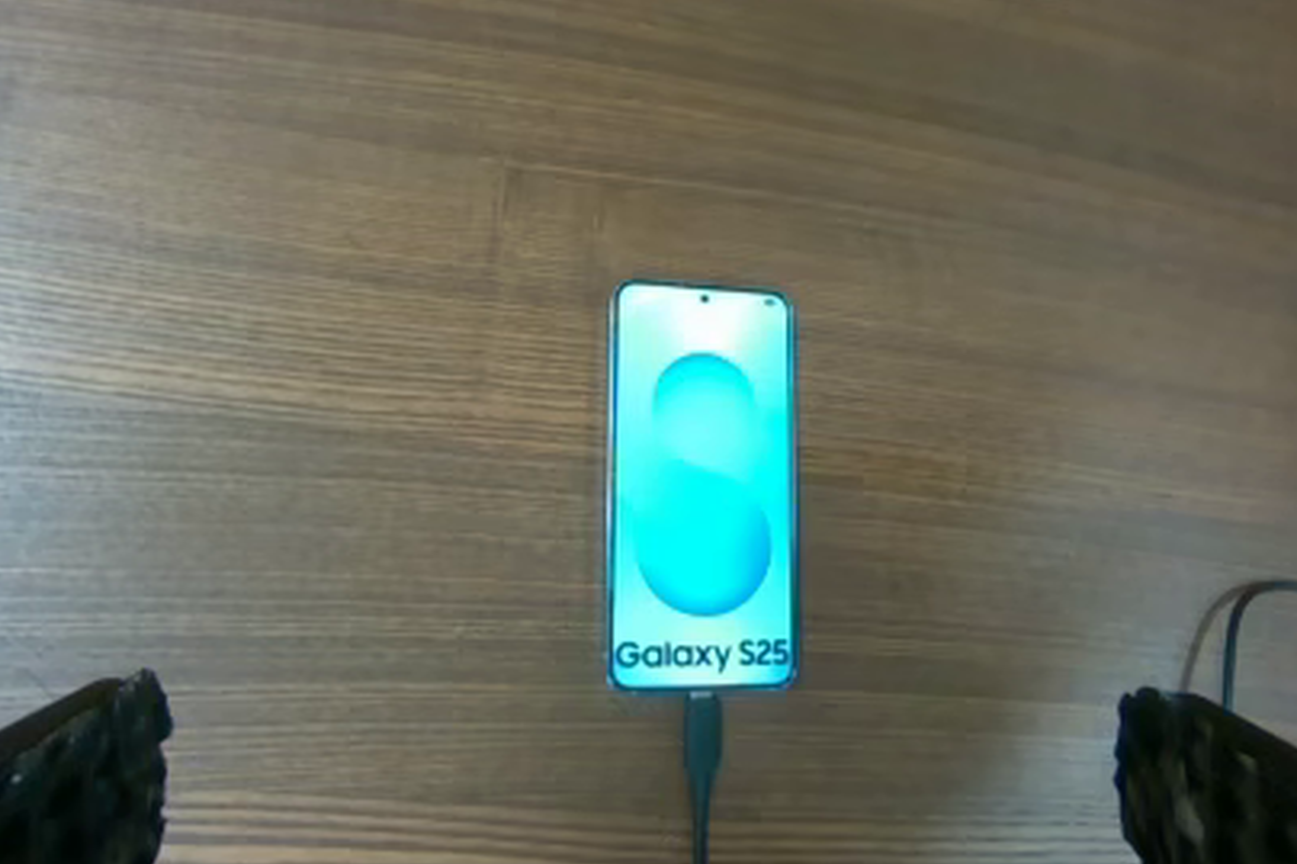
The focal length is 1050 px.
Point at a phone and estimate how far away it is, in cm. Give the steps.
Location: (704, 528)
Opposite edges: (703, 287), (703, 688)
Span in the image = 688 - 287 = 401 px
Real span ≈ 14.5 cm
Depth = focal length × real span / span in the image = 1050 × 14.5 / 401 = 38.0 cm
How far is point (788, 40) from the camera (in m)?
0.428
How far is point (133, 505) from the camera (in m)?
0.327
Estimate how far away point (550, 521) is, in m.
0.365
